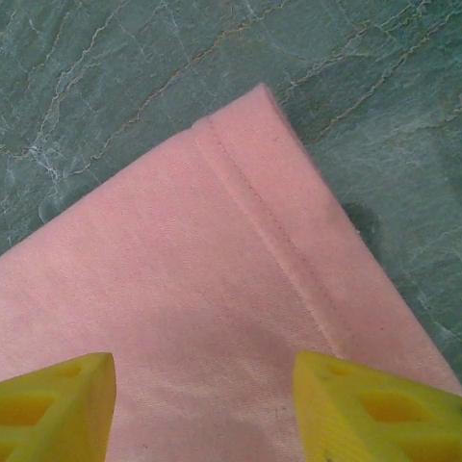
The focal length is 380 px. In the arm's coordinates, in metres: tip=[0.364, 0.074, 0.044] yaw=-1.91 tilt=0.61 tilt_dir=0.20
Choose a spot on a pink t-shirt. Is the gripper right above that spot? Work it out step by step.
Pink t-shirt: at (179, 269)
Spot straight below the gripper: (229, 346)
Gap right in the image ≈ -0.015 m
Gap up in the image ≈ 0.023 m
Image right, in the arm's axes = (cos(yaw), sin(yaw)) = (cos(-1.91), sin(-1.91)) = (-0.333, -0.943)
Image up, in the arm's axes = (-sin(yaw), cos(yaw)) = (0.943, -0.333)
Move = gap right × image right + gap up × image up = -0.015 × (-0.333, -0.943) + 0.023 × (0.943, -0.333) = (0.027, 0.006) m
Goal = tip + move = (0.364, 0.074) + (0.027, 0.006) = (0.391, 0.080) m
Length of the move = √(0.027² + 0.006²) = 0.028 m
Lined up (within 0.02 m)? 0.028 ≥ 0.02, so no
